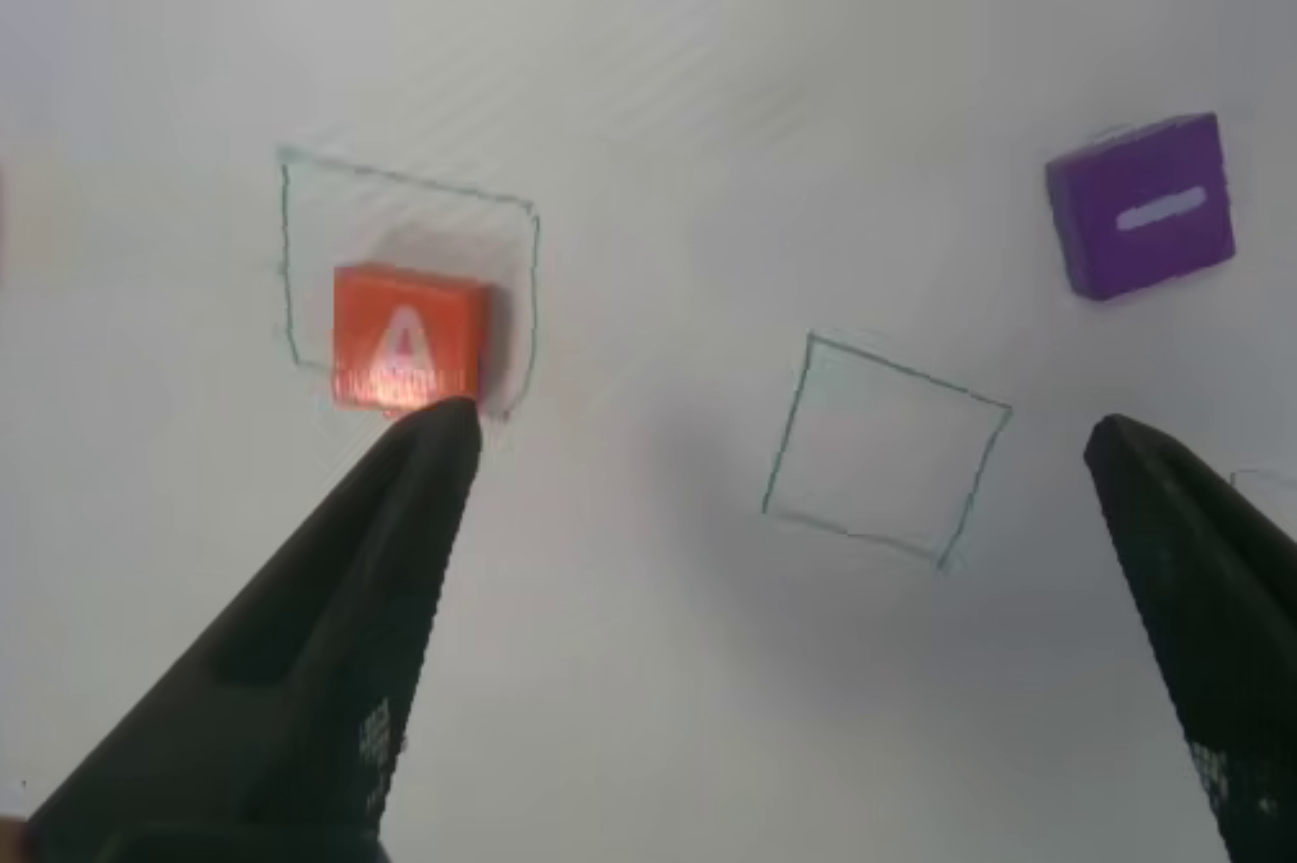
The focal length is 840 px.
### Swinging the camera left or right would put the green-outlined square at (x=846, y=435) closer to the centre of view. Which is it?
Right.

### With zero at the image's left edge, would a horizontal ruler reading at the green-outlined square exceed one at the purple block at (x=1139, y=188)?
No.

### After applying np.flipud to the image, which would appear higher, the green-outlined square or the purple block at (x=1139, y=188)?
The green-outlined square.

